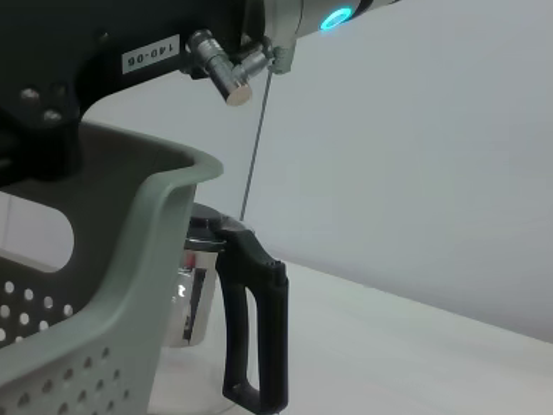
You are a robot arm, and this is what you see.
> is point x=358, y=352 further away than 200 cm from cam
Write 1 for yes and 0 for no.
0
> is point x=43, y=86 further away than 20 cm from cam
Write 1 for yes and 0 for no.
1
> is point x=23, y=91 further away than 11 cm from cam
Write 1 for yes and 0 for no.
1
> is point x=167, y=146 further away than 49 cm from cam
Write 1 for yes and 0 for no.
0
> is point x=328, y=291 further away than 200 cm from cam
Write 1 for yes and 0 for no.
0
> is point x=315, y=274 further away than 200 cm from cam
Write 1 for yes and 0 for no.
0
